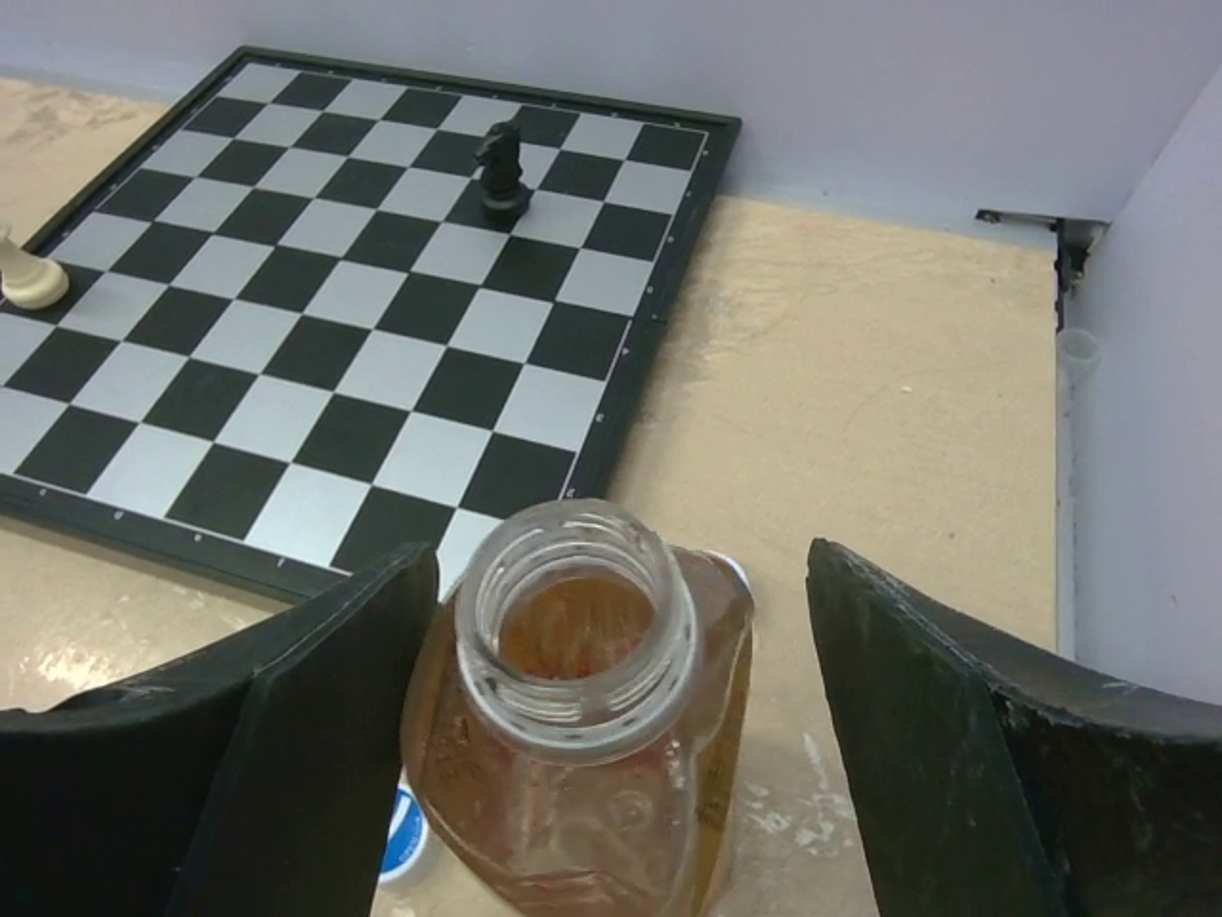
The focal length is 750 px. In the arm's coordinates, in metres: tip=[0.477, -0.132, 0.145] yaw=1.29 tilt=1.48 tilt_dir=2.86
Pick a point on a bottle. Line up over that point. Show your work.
Bottle: pixel (575, 711)
Going straight down, the gripper lands at: (632, 716)
Error right in the image ~ -0.004 m
Error up in the image ~ -0.043 m
Image right, in the arm's axes = (cos(yaw), sin(yaw)) = (cos(1.29), sin(1.29)) = (0.277, 0.961)
Image up, in the arm's axes = (-sin(yaw), cos(yaw)) = (-0.961, 0.277)
Move = error right * image right + error up * image up = -0.004 * (0.277, 0.961) + (-0.043) * (-0.961, 0.277) = (0.040, -0.016) m
Goal = tip + move = (0.477, -0.132) + (0.040, -0.016) = (0.517, -0.148) m
Length of the move = sqrt(0.040**2 + (-0.016)**2) = 0.043 m
Lined up before the move (within 0.02 m)? 0.043 >= 0.02, so no
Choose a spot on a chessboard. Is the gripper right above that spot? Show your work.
Chessboard: pixel (298, 371)
Going straight down, the gripper lands at: (632, 716)
Error right in the image ~ -0.139 m
Error up in the image ~ 0.142 m
Image right, in the arm's axes = (cos(yaw), sin(yaw)) = (cos(1.29), sin(1.29)) = (0.277, 0.961)
Image up, in the arm's axes = (-sin(yaw), cos(yaw)) = (-0.961, 0.277)
Move = error right * image right + error up * image up = -0.139 * (0.277, 0.961) + 0.142 * (-0.961, 0.277) = (-0.175, -0.094) m
Goal = tip + move = (0.477, -0.132) + (-0.175, -0.094) = (0.302, -0.226) m
Length of the move = sqrt((-0.175)**2 + (-0.094)**2) = 0.199 m
Lined up (within 0.02 m)? 0.199 >= 0.02, so no
